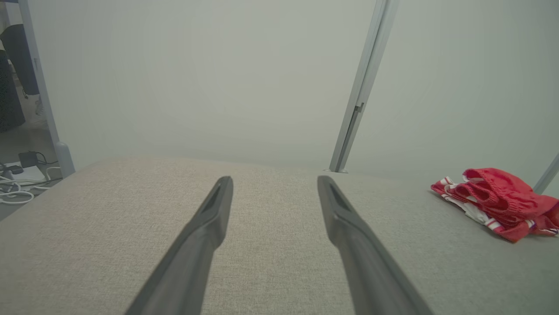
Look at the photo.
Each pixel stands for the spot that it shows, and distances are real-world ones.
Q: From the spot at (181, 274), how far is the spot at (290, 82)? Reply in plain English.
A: My estimate is 70.0 cm.
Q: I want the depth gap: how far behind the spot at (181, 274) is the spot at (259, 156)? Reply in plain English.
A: 73.3 cm.
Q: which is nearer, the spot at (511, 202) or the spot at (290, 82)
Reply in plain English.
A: Pretty sure it's the spot at (511, 202).
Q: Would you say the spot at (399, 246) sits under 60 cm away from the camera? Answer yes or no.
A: Yes.
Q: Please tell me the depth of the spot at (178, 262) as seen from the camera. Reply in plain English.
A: It's about 6.2 cm away.
